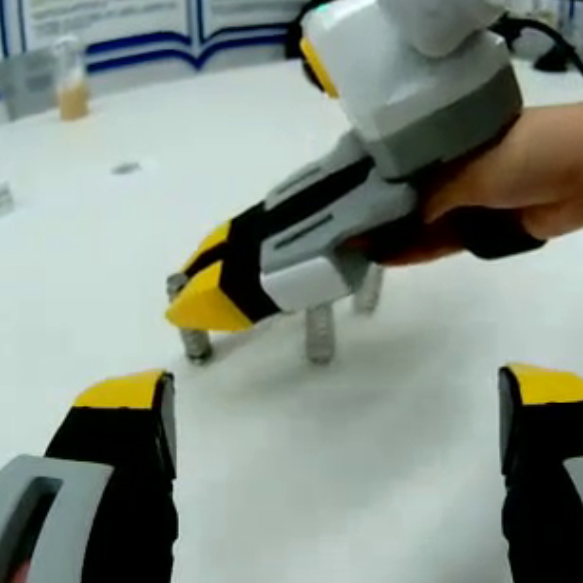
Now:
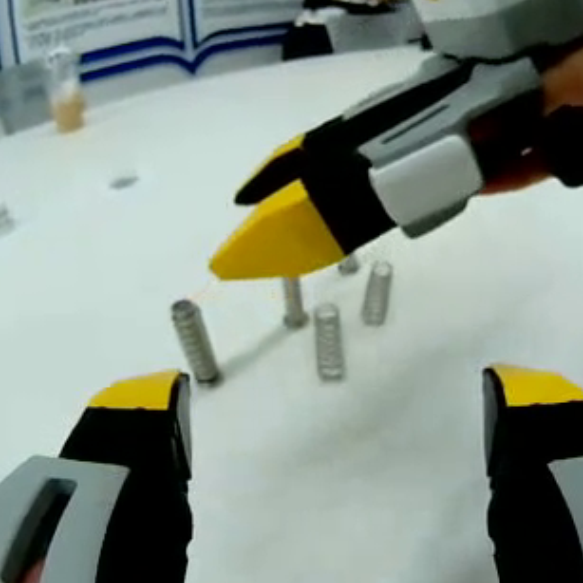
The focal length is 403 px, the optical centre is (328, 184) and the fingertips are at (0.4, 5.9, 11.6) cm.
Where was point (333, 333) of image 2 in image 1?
[324, 318]
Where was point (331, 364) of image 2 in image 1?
[321, 347]
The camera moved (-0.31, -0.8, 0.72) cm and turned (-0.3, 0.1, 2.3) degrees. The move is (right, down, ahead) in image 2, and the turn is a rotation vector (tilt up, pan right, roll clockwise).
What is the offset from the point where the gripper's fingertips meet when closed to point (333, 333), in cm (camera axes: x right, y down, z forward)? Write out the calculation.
In image 1: (324, 318)
Lens distortion: too large to triangulate
Depth ≈ 22.9 cm
Right of the camera ≈ 0.3 cm
Down from the camera ≈ 8.9 cm
From the fingertips = (right, down, depth) - fingertips = (0.3, 8.9, 22.9) - (0.4, 5.9, 11.6) = (-0.1, 3.0, 11.3) cm
Between the fingers? no
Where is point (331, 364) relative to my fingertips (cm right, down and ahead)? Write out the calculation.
In image 1: (321, 347)
Lens distortion: too large to triangulate
Depth ≈ 20.8 cm
Right of the camera ≈ 0.2 cm
Down from the camera ≈ 10.0 cm
From the fingertips = (right, down, depth) - fingertips = (0.2, 10.0, 20.8) - (0.4, 5.9, 11.6) = (-0.2, 4.1, 9.2) cm
Between the fingers? no
